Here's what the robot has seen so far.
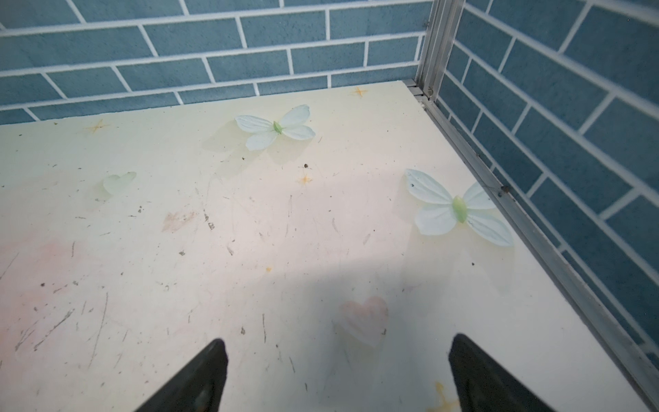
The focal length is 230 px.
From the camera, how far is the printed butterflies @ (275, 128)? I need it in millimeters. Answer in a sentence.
The camera is separated from the printed butterflies @ (275, 128) by 313 millimeters.
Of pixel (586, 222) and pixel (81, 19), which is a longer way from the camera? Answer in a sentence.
Measured from the camera, the farther of pixel (586, 222) and pixel (81, 19) is pixel (81, 19).
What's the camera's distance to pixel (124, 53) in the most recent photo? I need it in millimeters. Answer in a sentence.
The camera's distance to pixel (124, 53) in the most recent photo comes out to 330 millimeters.
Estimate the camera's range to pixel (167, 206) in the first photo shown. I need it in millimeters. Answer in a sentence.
Pixel (167, 206) in the first photo shown has a depth from the camera of 237 millimeters.
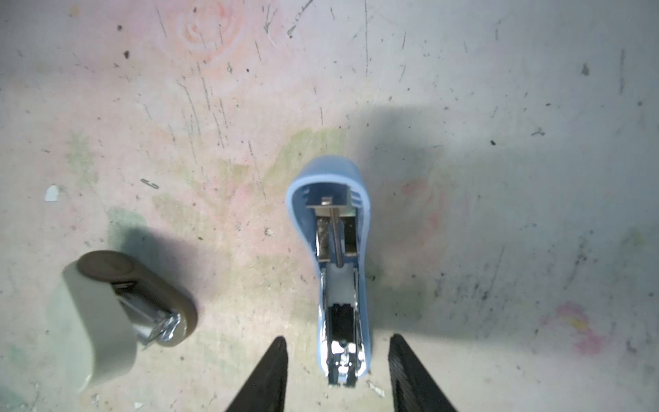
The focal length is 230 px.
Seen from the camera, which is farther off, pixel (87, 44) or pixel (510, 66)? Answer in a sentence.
From the camera's viewpoint, the farther of pixel (87, 44) and pixel (510, 66) is pixel (87, 44).
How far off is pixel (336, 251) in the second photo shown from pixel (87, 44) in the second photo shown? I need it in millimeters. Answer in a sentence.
Going straight from pixel (87, 44) in the second photo shown to pixel (336, 251) in the second photo shown covers 191 millimeters.
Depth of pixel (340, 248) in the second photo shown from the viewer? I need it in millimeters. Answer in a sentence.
Measured from the camera, pixel (340, 248) in the second photo shown is 100 millimeters away.
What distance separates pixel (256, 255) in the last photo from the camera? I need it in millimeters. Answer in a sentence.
In camera coordinates, pixel (256, 255) in the last photo has a depth of 132 millimeters.
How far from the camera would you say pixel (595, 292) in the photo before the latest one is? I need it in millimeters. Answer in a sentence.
The camera is separated from pixel (595, 292) in the photo before the latest one by 218 millimeters.
